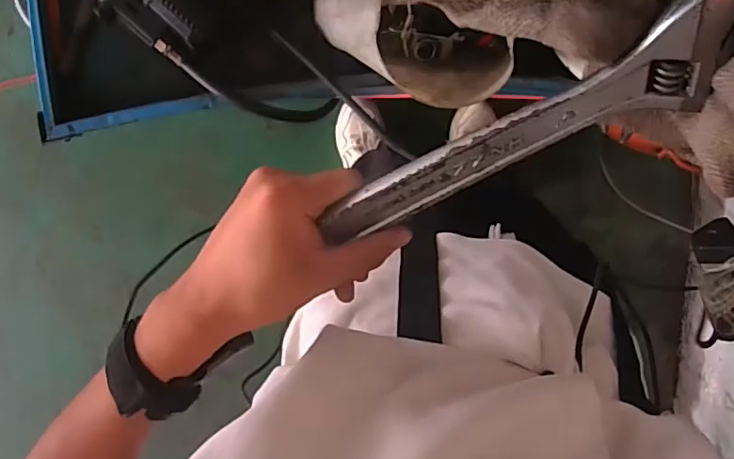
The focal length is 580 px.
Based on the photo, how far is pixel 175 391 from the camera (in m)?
0.297

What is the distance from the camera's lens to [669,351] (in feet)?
5.070

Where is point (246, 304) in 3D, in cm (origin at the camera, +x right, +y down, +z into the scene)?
(-6.0, 3.7, 28.4)

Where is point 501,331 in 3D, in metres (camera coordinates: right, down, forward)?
(0.095, 0.070, 0.396)

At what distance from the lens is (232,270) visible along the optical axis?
0.281m

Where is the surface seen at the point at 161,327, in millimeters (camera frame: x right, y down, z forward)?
(-108, 49, 287)

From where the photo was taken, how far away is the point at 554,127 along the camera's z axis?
0.858ft

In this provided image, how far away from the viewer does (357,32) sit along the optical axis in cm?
51.5

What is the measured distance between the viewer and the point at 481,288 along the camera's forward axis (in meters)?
0.434

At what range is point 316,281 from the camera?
29.7 centimetres

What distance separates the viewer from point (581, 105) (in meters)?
0.254

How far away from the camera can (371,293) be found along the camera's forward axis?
0.453m
